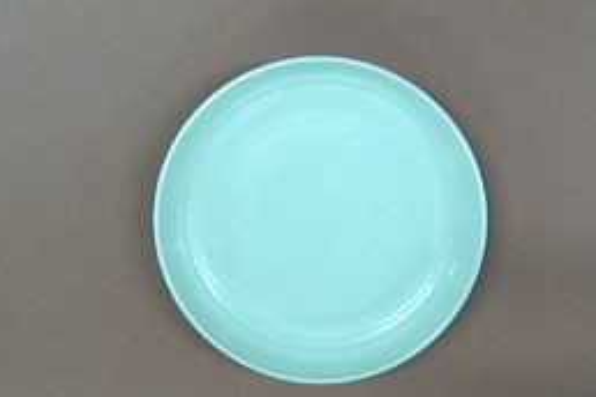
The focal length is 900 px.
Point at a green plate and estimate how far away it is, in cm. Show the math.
Location: (322, 208)
Opposite edges: (155, 220), (486, 220)
Apparent size = 486 - 155 = 331 px
True size ≈ 19.9 cm
Distance from the camera = focal length · true size / apparent size = 900 · 19.9 / 331 = 54.1 cm
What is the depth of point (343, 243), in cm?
55.7
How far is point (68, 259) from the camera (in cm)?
56.0
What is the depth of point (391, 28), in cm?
54.1
